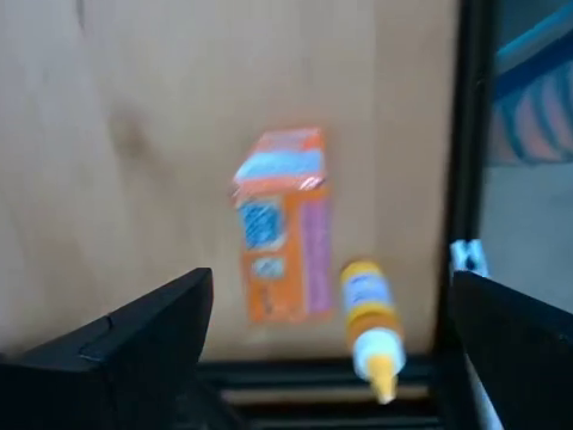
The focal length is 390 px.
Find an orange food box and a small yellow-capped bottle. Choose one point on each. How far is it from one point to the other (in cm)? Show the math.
Orange food box: pixel (285, 225), depth ≈ 15.7 cm
Small yellow-capped bottle: pixel (369, 325), depth ≈ 23.4 cm
Gap across the image ≈ 7.9 cm
Depth gap = 23.4 - 15.7 = 7.7 cm
Straight-line distance = sqrt(gap across the image^2 + depth gap^2) = sqrt(7.9^2 + 7.7^2) = 11.0 cm
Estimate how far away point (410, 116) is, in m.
0.26
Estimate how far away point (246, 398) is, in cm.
34.1
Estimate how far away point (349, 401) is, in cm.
34.9
